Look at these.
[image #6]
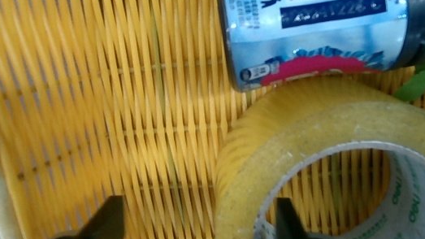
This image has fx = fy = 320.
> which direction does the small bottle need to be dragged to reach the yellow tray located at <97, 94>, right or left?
Left
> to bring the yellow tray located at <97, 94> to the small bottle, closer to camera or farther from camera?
Closer
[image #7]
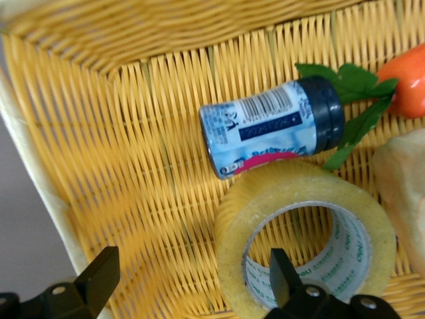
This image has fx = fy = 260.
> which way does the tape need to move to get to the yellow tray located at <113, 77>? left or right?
Left
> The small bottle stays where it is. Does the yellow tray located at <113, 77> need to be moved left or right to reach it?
Right
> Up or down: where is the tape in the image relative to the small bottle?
Down
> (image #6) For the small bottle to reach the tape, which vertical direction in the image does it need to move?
Down
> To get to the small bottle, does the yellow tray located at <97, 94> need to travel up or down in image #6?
Up
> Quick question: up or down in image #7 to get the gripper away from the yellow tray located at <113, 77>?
Down
